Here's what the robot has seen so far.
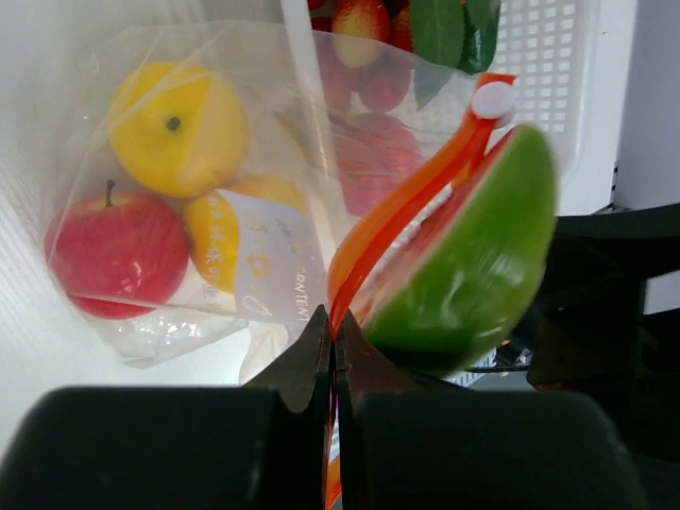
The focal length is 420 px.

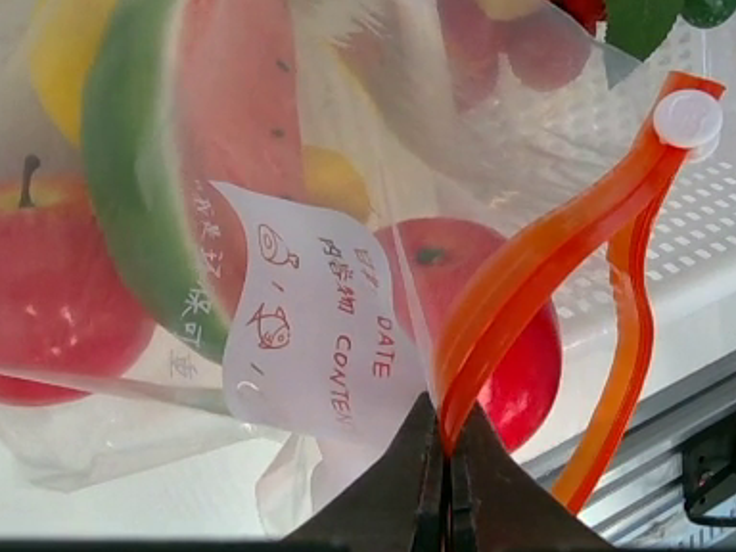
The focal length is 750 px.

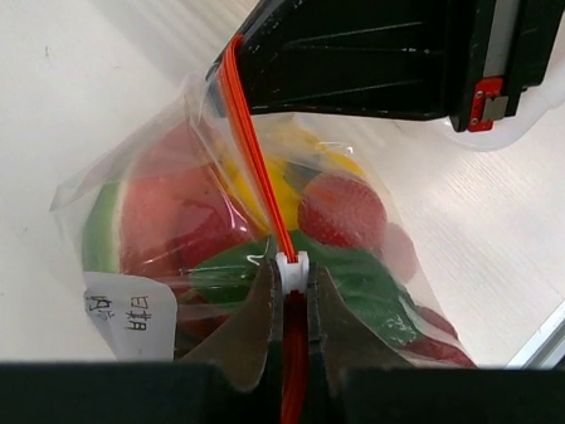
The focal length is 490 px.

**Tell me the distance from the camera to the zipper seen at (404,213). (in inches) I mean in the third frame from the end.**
roughly 5.2 inches

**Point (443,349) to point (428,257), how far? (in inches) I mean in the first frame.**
roughly 1.1 inches

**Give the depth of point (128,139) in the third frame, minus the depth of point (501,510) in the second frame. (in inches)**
10.5 inches

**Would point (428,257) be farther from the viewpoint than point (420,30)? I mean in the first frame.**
no

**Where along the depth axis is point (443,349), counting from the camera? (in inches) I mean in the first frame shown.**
roughly 5.0 inches

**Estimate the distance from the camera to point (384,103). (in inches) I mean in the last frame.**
roughly 6.4 inches

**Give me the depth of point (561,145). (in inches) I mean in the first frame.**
roughly 14.3 inches

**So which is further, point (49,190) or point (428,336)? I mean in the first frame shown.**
point (49,190)

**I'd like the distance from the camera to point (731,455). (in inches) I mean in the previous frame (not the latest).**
roughly 20.7 inches

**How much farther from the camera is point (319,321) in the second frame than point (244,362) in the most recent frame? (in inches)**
3.8 inches

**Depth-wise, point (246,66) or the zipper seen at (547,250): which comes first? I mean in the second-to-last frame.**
the zipper seen at (547,250)

